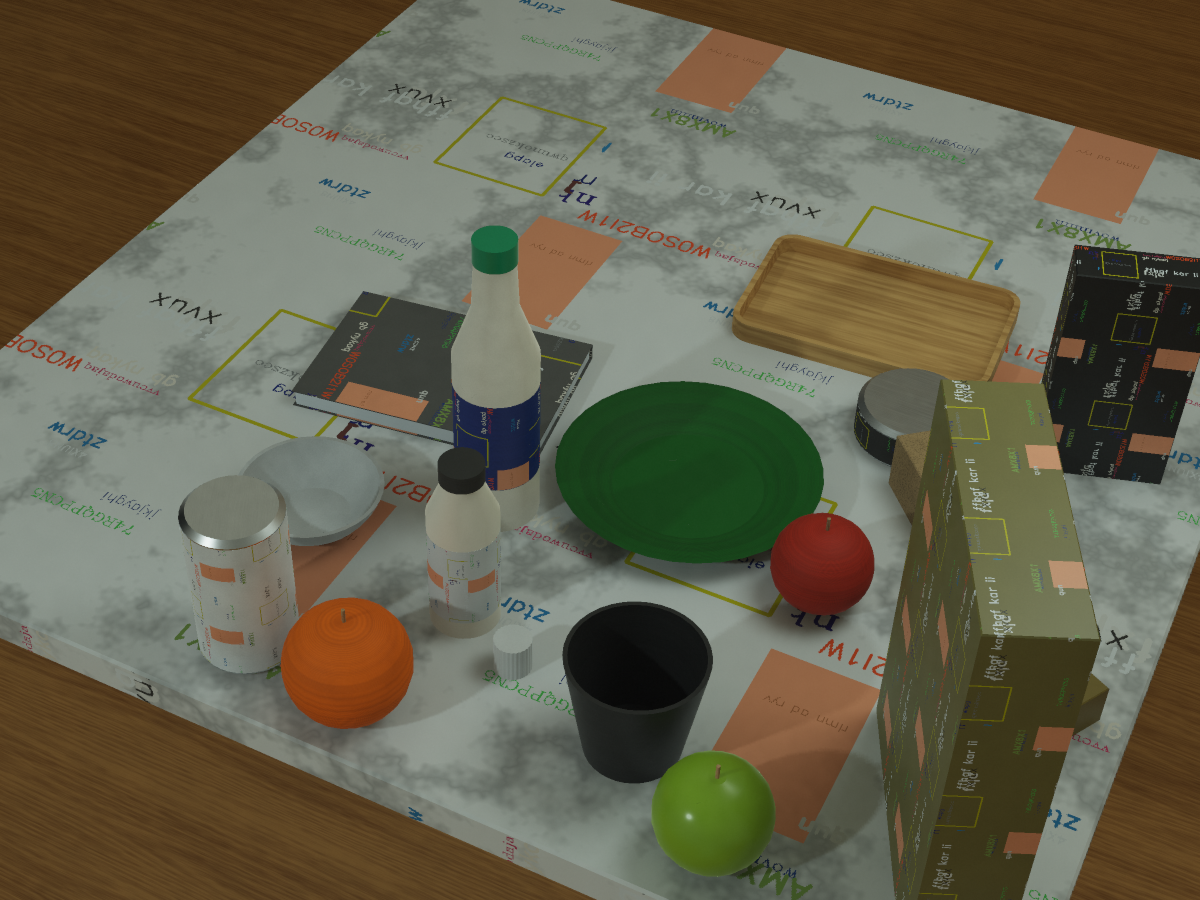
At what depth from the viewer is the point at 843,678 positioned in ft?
4.067

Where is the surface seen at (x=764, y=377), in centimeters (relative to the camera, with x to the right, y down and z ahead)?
(12.8, -5.6, 146.7)

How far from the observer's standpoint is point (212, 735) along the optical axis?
211.8 cm

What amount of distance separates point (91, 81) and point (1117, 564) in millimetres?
2282

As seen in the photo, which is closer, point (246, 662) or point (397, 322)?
point (246, 662)

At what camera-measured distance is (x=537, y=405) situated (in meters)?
1.279

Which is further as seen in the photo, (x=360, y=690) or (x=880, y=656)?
(x=880, y=656)

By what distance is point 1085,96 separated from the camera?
319.1 cm

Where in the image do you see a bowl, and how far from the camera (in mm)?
[320,485], 1355 mm

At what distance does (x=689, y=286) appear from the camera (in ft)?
5.091

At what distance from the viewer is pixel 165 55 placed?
3204mm

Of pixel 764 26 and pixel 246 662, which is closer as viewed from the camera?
pixel 246 662

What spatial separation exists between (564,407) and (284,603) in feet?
1.037

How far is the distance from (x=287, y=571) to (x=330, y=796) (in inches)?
36.34

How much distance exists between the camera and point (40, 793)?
2052 mm

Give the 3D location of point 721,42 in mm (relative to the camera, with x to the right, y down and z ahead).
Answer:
(119, -398, 1847)

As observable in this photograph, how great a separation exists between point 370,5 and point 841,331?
6.752ft

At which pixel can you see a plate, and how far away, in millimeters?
(688, 471), 1379 millimeters

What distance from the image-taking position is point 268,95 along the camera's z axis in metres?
3.119
